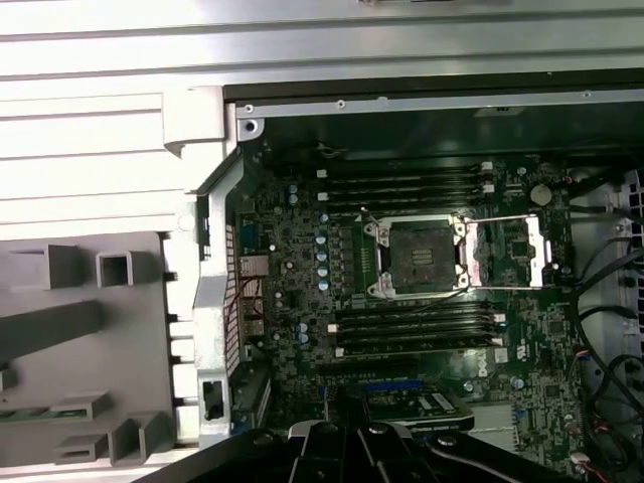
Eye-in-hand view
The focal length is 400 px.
**Question:** Checking: how far is the socket seen at (422, 257) from my camera right now? Don't use digits.
**Answer:** Thirty-six centimetres.

**Question:** Let me know whether point (106, 444) is farther from the camera than 50 centimetres. (Y/N)
**Answer:** N.

**Question:** What's the depth to point (219, 244)? Don't use digits.
**Answer:** Twenty-three centimetres.

**Question:** What distance is point (359, 431) from the camera at? Don't use digits.
**Answer:** Eleven centimetres.

**Question:** Looking at this photo, what's the depth of point (121, 164)? Don't use digits.
**Answer:** Thirty-eight centimetres.

**Question:** What is the Euclidean distance between the socket seen at (422, 257) and point (121, 164)? Don't use digits.
**Answer:** Thirty centimetres.

